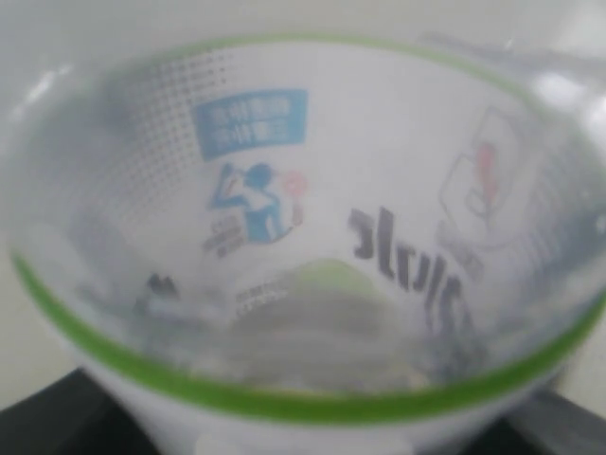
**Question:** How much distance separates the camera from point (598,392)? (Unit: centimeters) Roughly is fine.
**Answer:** about 17cm

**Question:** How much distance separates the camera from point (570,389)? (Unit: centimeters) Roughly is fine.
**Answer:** about 17cm

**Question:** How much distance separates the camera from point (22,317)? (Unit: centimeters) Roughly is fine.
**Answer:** about 24cm

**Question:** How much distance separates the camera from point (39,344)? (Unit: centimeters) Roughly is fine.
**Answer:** about 22cm

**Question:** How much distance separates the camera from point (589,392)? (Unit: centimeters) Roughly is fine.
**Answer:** about 17cm

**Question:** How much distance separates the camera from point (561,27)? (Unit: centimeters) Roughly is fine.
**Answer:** about 39cm

